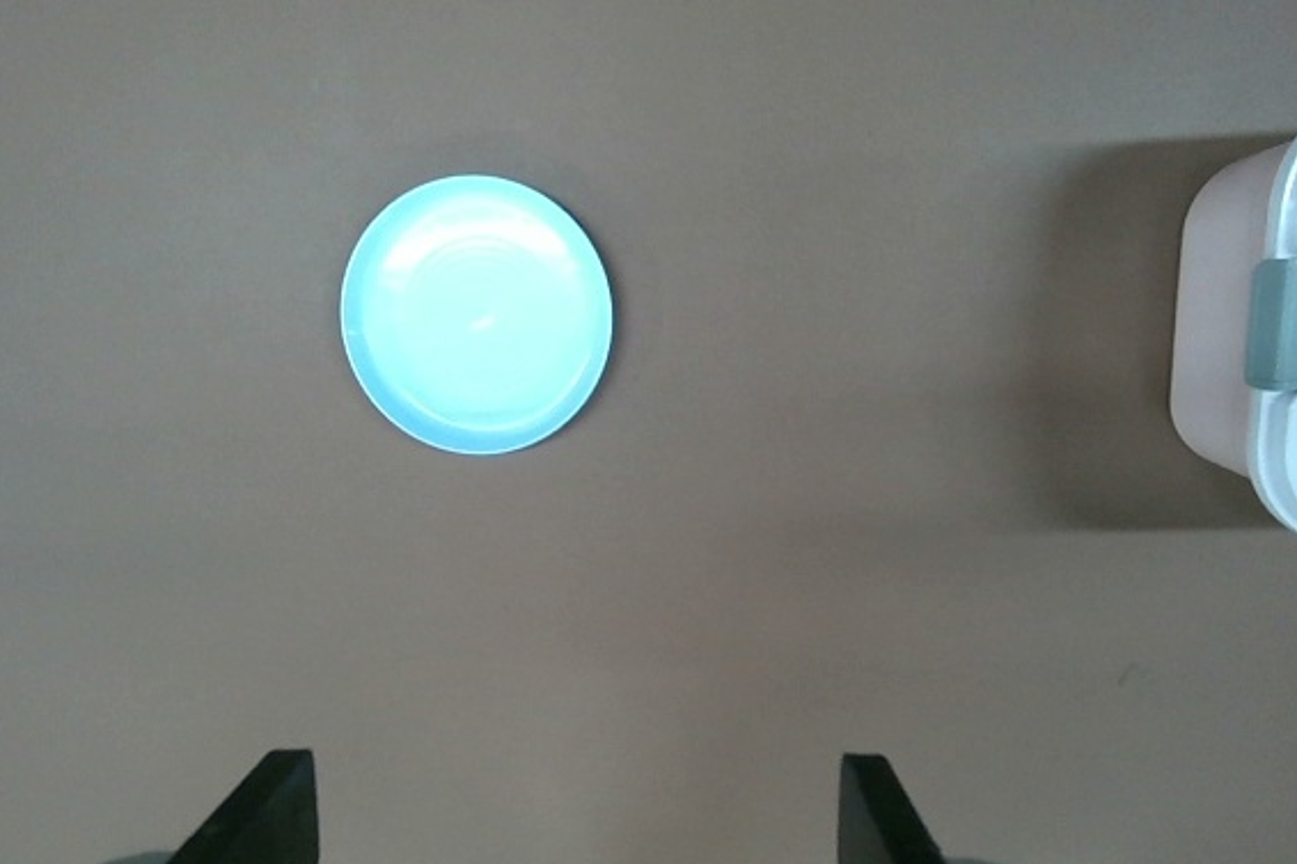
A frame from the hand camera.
For my lab report, what is the width of the light blue plate at (x=477, y=315)? A rough figure will do. Reply in plain English. Answer: It's about 19 cm across.
farther from camera: the light blue plate at (x=477, y=315) or the handle at (x=1291, y=347)? Reply in plain English. Answer: The light blue plate is deeper.
